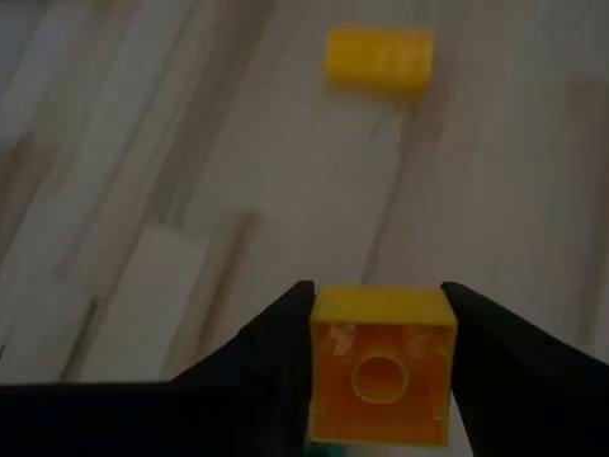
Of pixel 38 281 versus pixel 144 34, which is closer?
pixel 38 281

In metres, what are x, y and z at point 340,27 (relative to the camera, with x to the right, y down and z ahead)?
(0.025, -0.134, 0.274)

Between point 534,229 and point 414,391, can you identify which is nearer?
point 414,391

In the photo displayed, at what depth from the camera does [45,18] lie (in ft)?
0.954

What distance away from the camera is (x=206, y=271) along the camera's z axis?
24.9 cm

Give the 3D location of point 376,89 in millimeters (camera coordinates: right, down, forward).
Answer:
(46, -89, 259)

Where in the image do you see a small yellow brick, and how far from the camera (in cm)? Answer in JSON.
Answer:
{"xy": [381, 368], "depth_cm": 8.5}

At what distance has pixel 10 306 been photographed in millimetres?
254

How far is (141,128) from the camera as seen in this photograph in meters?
0.270

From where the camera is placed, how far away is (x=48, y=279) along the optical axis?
0.255 meters

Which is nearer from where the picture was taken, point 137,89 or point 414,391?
point 414,391

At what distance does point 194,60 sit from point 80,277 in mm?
153

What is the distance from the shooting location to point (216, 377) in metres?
0.061

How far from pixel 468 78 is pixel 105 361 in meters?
0.281

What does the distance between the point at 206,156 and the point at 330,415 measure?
0.676 ft

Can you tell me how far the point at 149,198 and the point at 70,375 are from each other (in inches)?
4.30

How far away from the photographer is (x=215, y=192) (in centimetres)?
25.8

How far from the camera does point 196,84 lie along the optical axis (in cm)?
27.3
